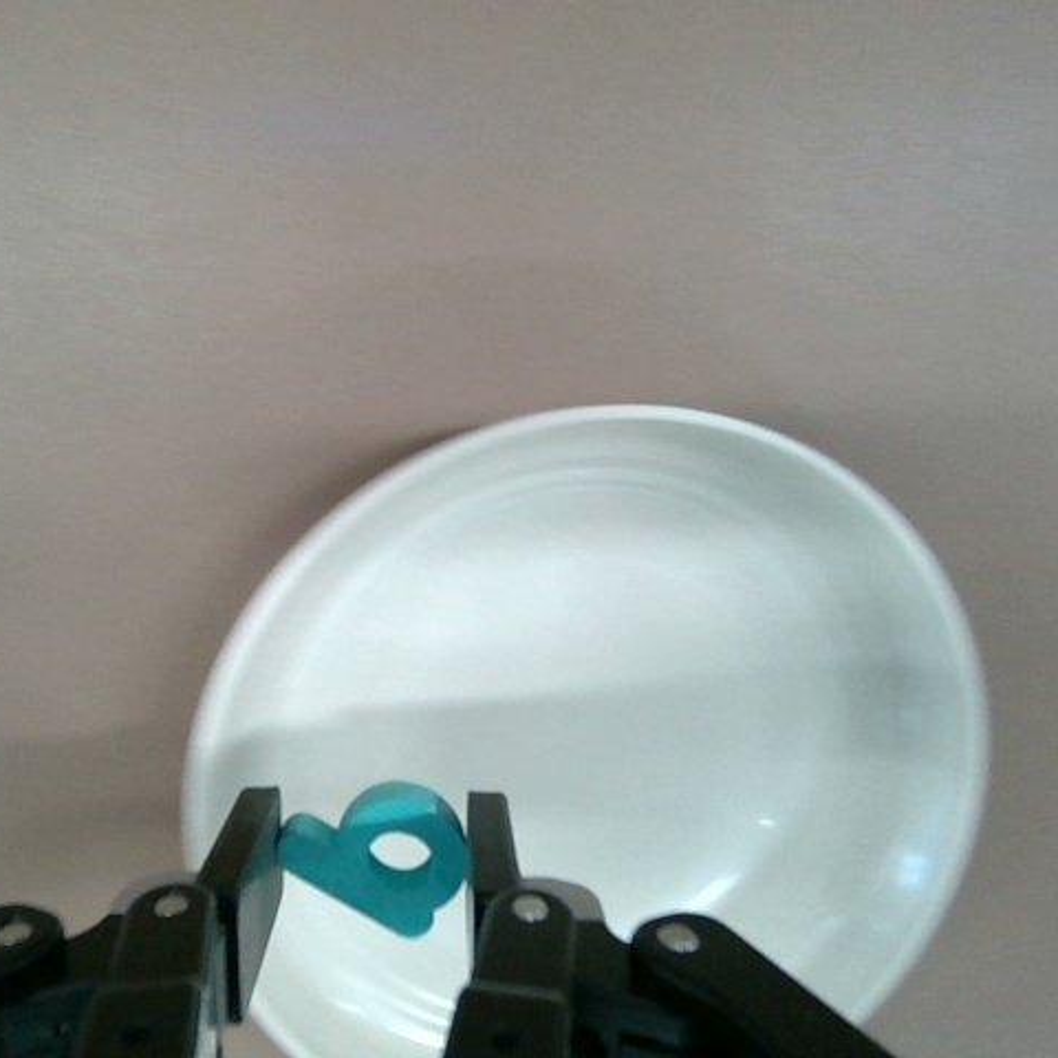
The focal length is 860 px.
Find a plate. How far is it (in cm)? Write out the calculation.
Position in the image: (644, 622)
Edges: (258, 591), (984, 765)
Size in the image = √((984 − 258)² + (765 − 591)²) = 747 px
Physical size ≈ 18.8 cm
Depth = focal length × physical size ÷ size in the image = 860 × 18.8 ÷ 747 = 21.6 cm
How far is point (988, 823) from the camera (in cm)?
25.0
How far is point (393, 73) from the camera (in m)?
0.194
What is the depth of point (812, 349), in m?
0.217
